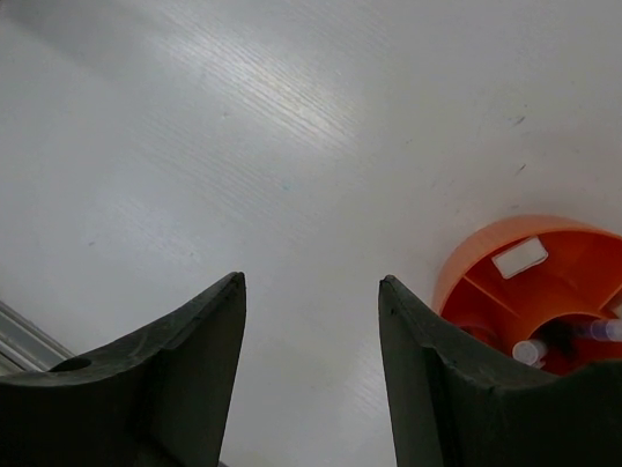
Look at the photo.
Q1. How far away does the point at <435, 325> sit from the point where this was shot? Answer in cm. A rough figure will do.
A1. roughly 10 cm

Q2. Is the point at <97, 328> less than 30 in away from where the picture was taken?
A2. yes

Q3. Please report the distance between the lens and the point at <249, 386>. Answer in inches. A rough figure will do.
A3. roughly 16 in

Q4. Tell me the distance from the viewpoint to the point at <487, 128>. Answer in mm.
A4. roughly 340 mm

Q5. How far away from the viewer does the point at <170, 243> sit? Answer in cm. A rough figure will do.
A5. roughly 41 cm

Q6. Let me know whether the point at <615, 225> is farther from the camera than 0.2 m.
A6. yes

